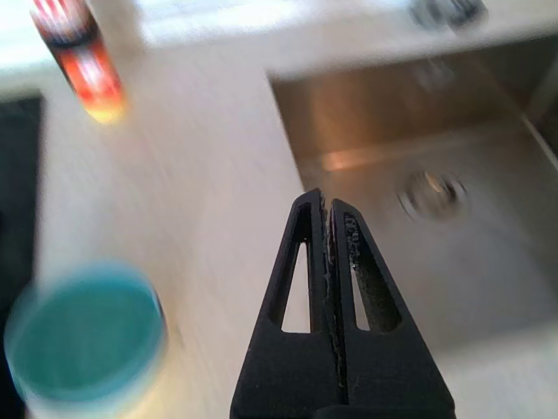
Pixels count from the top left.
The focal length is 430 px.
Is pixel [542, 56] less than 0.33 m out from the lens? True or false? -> False
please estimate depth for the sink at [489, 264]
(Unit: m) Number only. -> 0.64
